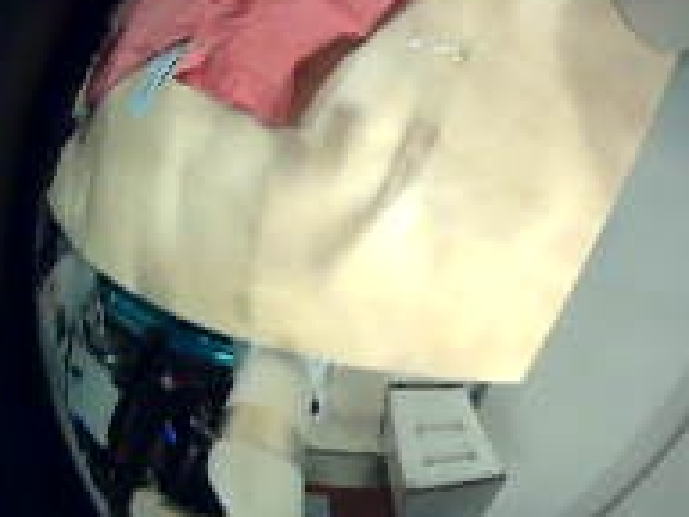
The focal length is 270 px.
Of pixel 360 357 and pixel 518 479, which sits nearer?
pixel 360 357

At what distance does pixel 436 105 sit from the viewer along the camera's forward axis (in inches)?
9.07

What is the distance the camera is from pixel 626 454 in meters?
0.324

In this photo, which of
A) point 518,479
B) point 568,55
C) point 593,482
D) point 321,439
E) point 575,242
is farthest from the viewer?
point 321,439

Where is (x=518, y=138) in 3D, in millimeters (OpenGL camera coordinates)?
(159, 129, -223)

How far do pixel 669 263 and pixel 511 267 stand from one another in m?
0.565

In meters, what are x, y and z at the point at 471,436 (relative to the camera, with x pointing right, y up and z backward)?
(0.419, -0.729, -0.897)

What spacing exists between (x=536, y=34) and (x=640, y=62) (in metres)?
0.165

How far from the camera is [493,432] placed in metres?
0.934

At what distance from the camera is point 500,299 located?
0.285 meters

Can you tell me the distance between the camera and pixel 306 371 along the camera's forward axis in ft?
1.163

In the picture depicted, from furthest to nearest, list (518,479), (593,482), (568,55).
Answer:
(518,479)
(593,482)
(568,55)

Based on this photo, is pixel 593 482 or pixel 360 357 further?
pixel 593 482

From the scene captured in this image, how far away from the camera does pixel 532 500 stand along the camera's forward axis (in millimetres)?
612

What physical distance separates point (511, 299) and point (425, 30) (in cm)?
31.2

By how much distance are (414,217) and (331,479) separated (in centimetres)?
166.2

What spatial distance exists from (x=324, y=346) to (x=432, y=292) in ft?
0.461

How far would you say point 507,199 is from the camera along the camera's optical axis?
245 mm

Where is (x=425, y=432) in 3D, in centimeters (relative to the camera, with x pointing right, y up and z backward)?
(23.9, -68.5, -95.1)

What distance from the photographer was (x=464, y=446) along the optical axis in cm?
85.9

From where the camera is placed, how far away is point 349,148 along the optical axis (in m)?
0.257

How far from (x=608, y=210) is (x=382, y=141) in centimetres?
29.2

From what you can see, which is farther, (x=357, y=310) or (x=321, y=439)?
(x=321, y=439)
